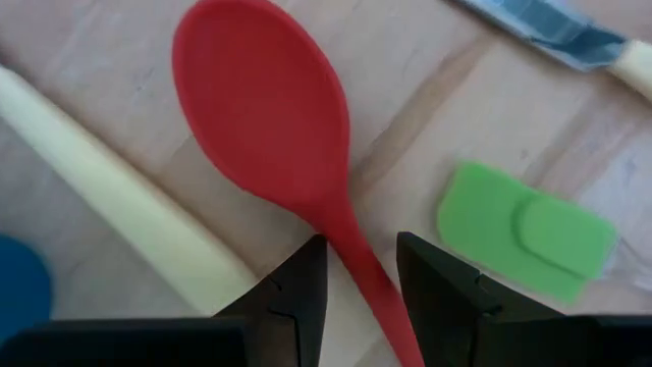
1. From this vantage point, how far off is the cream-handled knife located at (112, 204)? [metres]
I'd estimate 0.093 m.
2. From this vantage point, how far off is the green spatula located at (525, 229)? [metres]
I'd estimate 0.111 m.
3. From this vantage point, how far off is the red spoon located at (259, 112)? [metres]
I'd estimate 0.098 m.
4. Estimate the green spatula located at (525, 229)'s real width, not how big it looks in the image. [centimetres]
My estimate is 3.1 cm.
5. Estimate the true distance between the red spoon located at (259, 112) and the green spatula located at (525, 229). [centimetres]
Roughly 9.5 cm.
